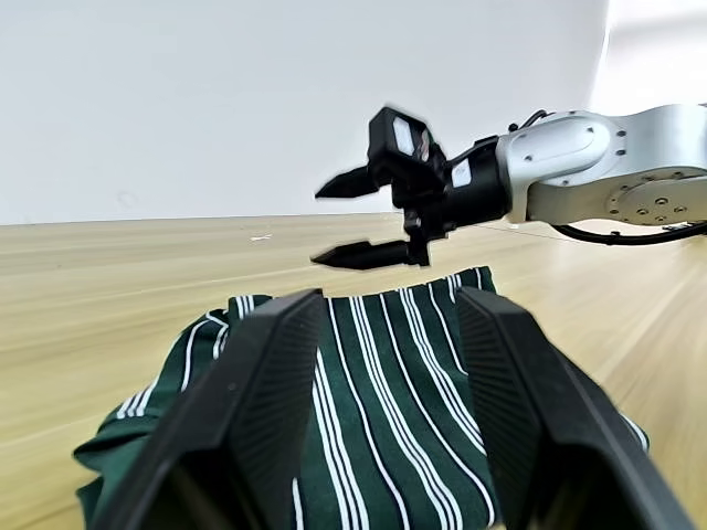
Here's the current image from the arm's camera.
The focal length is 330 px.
<question>How far does the plain white wall @ [222, 99] lie from the point of view of this shot? I need it in cm. Leave out the unit.</question>
<answer>59.7</answer>
<question>Would you say point [272, 412] sits under 20 centimetres away from the camera? Yes or no?</question>
<answer>Yes.</answer>
<question>is point [621, 404] nearer to camera compared to point [500, 356]
Yes or no?</question>
<answer>No.</answer>
<question>checking depth order, point [193, 254] or point [362, 468] nearer the camera?</question>
<answer>point [362, 468]</answer>
<question>Please report the distance between the lens and point [412, 55]. I need it in cm. Leave out the unit.</question>
<answer>77.7</answer>
<question>Please tell me the depth of point [325, 381] as seen from the camera. I need it in cm. Leave out the unit.</question>
<answer>23.6</answer>
